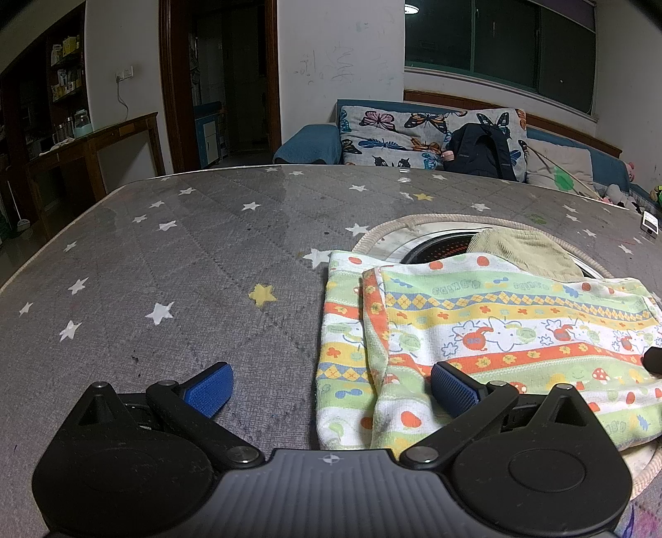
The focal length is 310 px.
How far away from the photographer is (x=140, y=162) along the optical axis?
193.5 centimetres

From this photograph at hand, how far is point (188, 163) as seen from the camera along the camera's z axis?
2.082 metres

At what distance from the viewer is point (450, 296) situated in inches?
7.12

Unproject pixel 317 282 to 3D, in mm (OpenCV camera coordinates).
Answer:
(-14, -5, 215)

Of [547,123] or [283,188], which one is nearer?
[283,188]

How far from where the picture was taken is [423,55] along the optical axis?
203.5 cm

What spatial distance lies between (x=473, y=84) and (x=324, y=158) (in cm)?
152.2

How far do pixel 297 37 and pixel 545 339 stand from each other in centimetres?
211.2

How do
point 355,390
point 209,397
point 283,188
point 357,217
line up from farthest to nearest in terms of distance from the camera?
point 283,188, point 357,217, point 355,390, point 209,397

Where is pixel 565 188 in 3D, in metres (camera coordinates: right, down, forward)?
(1.410, -0.621, 1.467)

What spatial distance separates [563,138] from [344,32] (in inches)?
63.13

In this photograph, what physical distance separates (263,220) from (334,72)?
1.841 meters

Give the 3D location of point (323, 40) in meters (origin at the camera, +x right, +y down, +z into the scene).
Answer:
(-0.085, -1.545, 1.484)

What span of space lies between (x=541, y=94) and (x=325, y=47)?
2.170 m

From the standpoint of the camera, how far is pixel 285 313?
190 millimetres

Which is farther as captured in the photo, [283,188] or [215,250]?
[283,188]

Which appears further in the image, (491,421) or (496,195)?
(496,195)

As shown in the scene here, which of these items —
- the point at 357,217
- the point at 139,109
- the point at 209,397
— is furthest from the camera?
the point at 139,109

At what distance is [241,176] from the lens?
420mm

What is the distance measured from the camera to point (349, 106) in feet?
5.217

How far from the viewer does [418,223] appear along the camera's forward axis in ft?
0.944

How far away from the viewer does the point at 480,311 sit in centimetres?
16.6

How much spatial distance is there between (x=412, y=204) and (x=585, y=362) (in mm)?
253
